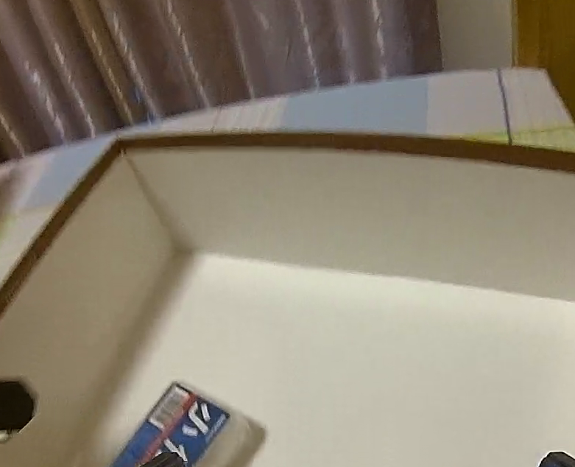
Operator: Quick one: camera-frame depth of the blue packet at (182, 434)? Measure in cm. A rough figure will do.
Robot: 29 centimeters from the camera.
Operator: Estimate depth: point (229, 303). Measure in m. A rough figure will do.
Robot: It's roughly 0.39 meters from the lens.
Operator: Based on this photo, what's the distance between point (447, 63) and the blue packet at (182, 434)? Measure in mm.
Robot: approx 1258 millimeters
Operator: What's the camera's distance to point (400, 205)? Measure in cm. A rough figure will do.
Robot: Its depth is about 32 centimeters.
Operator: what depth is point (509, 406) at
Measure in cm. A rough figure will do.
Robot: Roughly 28 centimeters from the viewpoint.
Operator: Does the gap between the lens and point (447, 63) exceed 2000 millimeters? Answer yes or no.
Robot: No.
